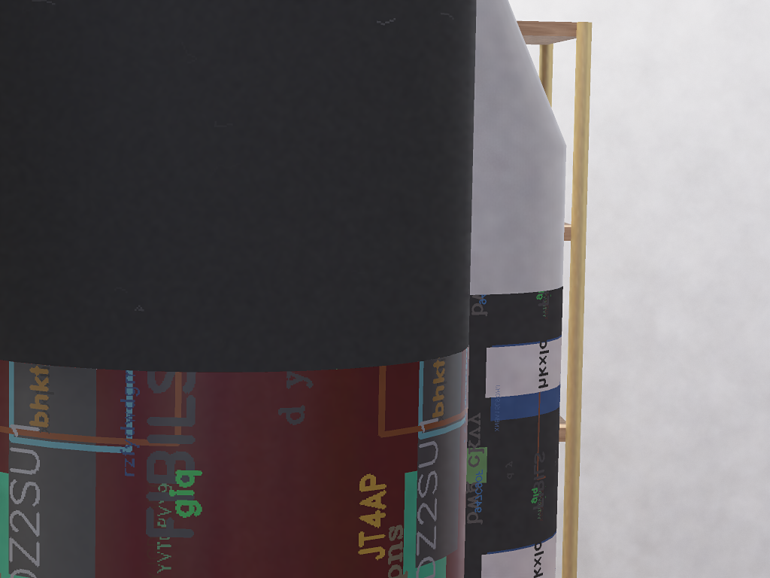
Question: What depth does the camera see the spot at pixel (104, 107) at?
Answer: 29 cm.

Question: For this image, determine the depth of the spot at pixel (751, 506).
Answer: It's 257 cm away.

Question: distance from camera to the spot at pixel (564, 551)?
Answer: The depth is 202 cm.

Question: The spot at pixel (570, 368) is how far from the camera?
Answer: Somewhere near 200 cm.

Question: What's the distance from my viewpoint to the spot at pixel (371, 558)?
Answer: The depth is 30 cm.

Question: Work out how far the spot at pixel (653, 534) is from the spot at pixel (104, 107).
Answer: approx 234 cm

